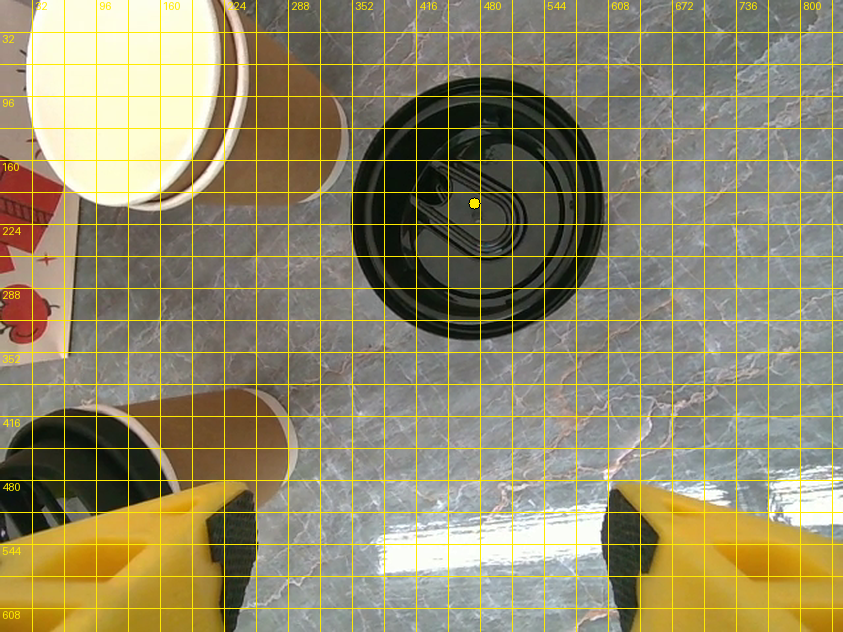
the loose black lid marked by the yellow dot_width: 89 mm
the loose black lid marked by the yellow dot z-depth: 193 mm
